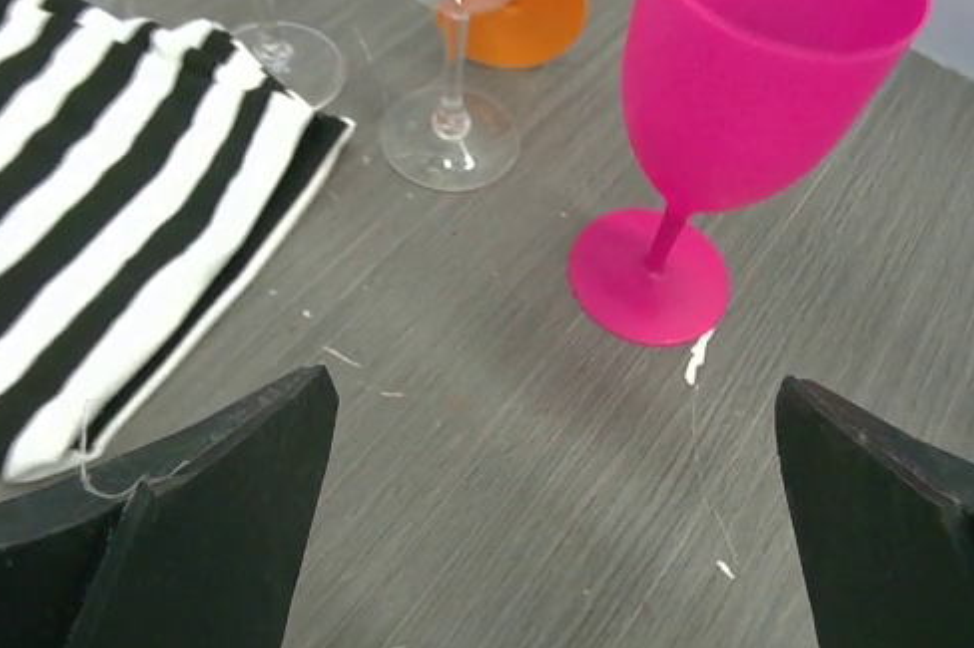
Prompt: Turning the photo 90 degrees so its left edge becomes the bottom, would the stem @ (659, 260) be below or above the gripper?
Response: above

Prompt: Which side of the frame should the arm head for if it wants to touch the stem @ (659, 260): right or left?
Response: right

